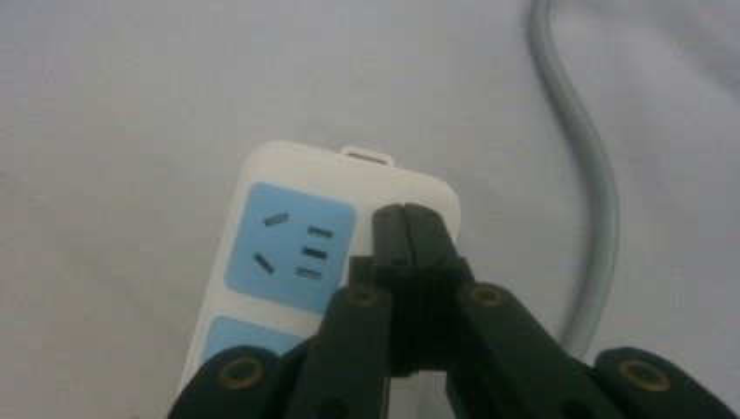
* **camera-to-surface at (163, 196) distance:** 148mm
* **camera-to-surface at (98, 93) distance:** 154mm
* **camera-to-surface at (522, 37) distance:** 150mm
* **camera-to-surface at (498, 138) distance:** 146mm
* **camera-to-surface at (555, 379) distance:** 51mm
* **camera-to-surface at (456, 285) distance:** 77mm
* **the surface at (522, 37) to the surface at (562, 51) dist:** 17mm
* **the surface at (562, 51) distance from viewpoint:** 149mm
